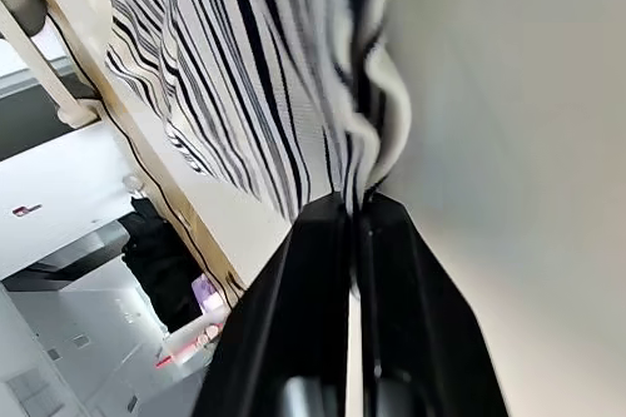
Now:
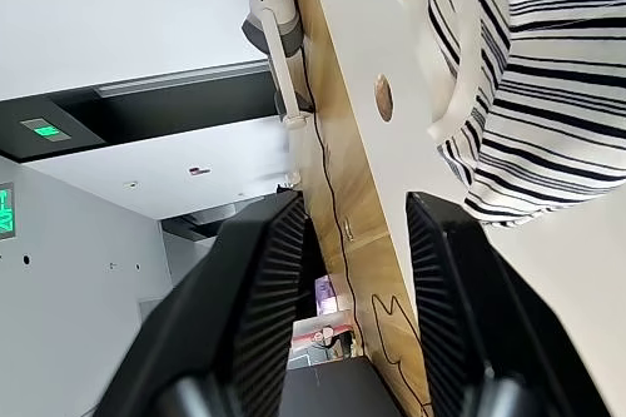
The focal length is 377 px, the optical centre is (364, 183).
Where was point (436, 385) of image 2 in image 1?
on the gripper
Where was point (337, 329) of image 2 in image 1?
[222, 326]
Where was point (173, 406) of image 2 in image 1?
on the gripper
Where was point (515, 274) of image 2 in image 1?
on the gripper
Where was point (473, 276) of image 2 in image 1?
on the gripper
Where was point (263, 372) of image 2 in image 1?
on the gripper
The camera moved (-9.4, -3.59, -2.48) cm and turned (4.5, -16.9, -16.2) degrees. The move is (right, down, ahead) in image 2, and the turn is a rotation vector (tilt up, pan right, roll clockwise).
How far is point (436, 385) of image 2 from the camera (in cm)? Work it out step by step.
In image 1: it moves with the camera, so can't triangulate
Depth by eye ≈ 7.1 cm
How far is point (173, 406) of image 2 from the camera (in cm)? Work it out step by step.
In image 1: it moves with the camera, so can't triangulate
Depth by eye ≈ 5.2 cm
